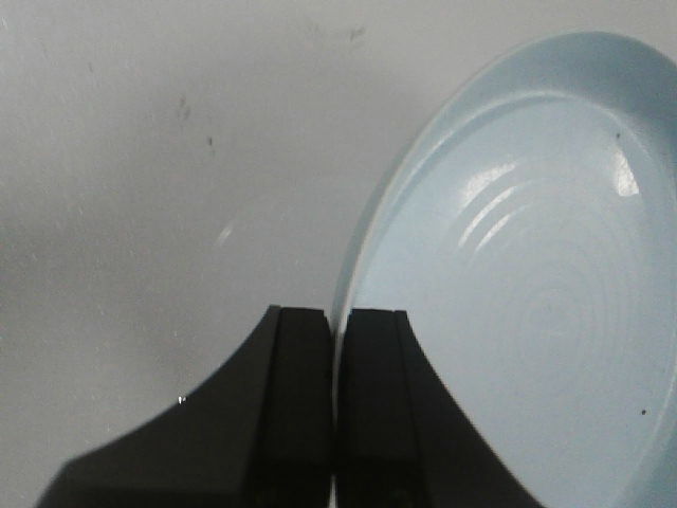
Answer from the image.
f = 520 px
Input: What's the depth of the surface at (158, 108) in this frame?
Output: Around 0.207 metres.
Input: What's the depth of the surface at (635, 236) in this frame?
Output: Around 0.176 metres.
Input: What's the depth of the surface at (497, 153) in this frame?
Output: Around 0.152 metres.
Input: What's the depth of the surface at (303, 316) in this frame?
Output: Around 0.110 metres.
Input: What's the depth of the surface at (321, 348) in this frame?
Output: Around 0.099 metres.
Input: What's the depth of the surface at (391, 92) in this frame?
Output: Around 0.250 metres.
